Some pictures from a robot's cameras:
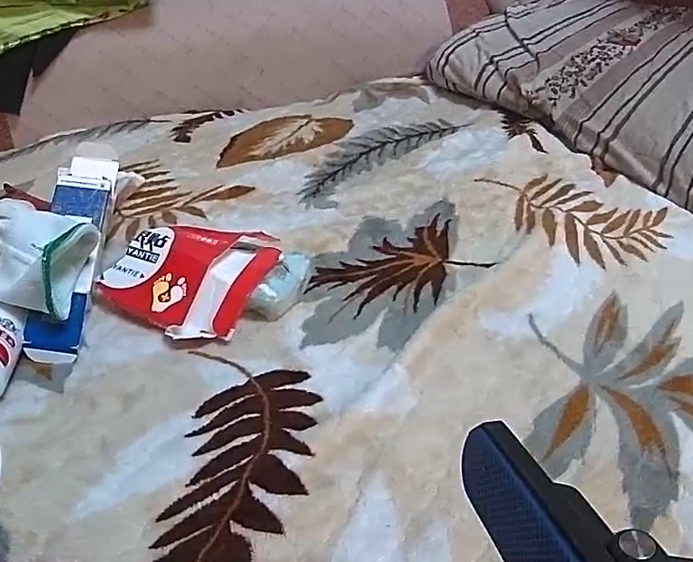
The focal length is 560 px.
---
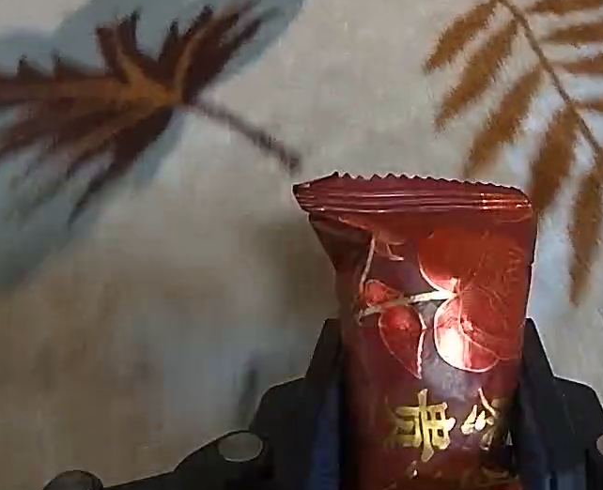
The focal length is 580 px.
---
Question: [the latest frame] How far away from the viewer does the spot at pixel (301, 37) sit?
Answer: 17.9cm from the camera.

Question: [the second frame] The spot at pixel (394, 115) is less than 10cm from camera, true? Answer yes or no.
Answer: No.

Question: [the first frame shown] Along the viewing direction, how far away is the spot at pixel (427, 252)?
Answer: Estimated at 37.4cm.

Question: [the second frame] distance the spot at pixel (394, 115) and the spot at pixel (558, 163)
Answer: roughly 4.9cm

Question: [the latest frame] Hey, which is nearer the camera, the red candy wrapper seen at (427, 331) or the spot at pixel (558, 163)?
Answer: Looks like the red candy wrapper seen at (427, 331).

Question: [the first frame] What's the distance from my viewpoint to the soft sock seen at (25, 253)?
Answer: About 25.4cm from the camera.

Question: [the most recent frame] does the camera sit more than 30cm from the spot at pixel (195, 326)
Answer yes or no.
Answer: No.

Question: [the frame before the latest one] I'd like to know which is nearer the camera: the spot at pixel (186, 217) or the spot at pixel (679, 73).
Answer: The spot at pixel (186, 217) is closest.

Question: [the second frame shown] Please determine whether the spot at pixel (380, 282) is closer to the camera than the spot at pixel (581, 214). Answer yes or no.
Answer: Yes.

